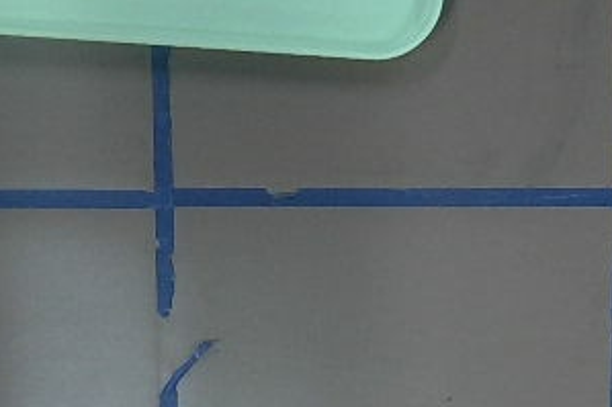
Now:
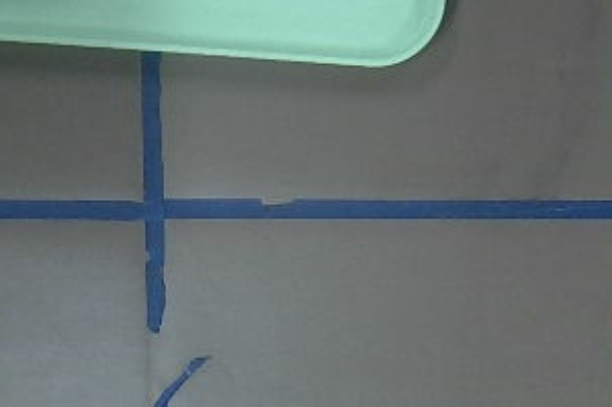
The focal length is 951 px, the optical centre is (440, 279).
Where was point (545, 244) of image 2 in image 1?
[541, 231]
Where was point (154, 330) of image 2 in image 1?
[164, 315]
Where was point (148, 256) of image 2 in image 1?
[158, 244]
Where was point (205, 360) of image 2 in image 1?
[213, 344]
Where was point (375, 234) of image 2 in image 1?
[377, 221]
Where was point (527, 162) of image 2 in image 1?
[523, 151]
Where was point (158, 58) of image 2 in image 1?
[167, 51]
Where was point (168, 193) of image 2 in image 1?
[177, 182]
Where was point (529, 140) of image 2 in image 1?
[525, 130]
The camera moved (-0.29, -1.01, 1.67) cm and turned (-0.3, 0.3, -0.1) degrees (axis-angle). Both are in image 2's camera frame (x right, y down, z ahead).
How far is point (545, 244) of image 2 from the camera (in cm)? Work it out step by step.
In image 1: (541, 231)
Lens distortion: small
Corrected for the turn = (541, 231) rotated by (0.3, -0.3, 0.1) degrees = (536, 226)
Shift in y = 226 - 244 = -18 px
Pixels from centre = 226 - 279 = -53 px
Depth = (focal length * move down - pixels from centre * move ahead) / shift = (951 * (-1.01) - (-53) * 1.67) / (-18) = (-960.51 - (-88.51)) / (-18) = -872 / (-18) = 48.4 cm
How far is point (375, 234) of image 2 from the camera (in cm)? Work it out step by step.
In image 1: (377, 221)
Lens distortion: small
Corrected for the turn = (377, 221) rotated by (0.3, -0.3, 0.1) degrees = (372, 216)
Shift in y = 216 - 234 = -18 px
Pixels from centre = 216 - 279 = -63 px
Depth = (focal length * move down - pixels from centre * move ahead) / shift = (951 * (-1.01) - (-63) * 1.67) / (-18) = (-960.51 - (-105.21)) / (-18) = -855.3 / (-18) = 47.5 cm
